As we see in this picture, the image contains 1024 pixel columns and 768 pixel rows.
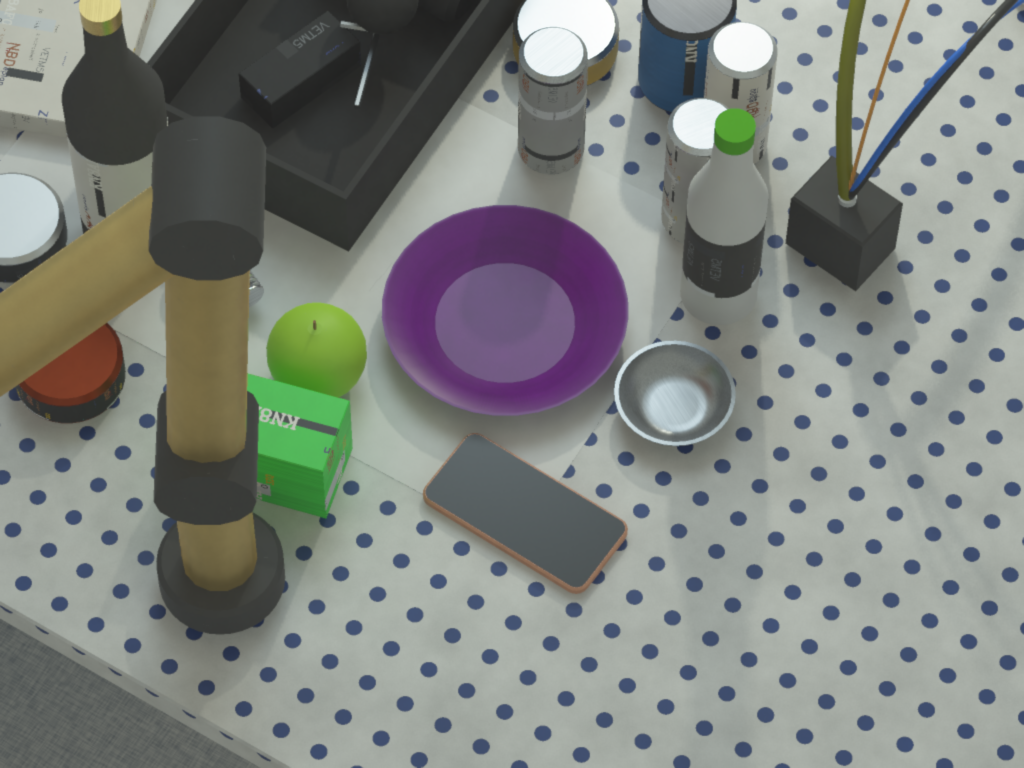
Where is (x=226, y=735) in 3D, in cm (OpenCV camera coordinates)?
(-20.8, 25.6, 287.3)

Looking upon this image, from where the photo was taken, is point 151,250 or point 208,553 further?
point 208,553

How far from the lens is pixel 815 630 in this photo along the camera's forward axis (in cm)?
291.5

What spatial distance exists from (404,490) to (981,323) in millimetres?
468

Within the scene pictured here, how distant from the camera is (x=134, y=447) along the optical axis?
299.0 centimetres

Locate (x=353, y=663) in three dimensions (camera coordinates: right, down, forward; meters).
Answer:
(-0.117, 0.205, 2.899)

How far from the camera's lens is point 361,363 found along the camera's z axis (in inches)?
117.24

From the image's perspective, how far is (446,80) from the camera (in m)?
3.103

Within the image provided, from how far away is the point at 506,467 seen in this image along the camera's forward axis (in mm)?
2973

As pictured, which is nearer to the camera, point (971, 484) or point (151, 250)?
point (151, 250)

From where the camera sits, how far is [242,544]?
284.6cm

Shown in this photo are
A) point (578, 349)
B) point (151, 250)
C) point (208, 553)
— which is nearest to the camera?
point (151, 250)

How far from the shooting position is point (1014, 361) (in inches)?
119.41

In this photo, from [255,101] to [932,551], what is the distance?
64.9cm

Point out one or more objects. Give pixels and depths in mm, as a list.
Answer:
- bowl (675, 393): 3011 mm
- bottle (110, 115): 2896 mm

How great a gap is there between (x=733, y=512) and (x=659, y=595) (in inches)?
3.56

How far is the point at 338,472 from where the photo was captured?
9.703 feet

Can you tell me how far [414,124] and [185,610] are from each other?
0.447 metres
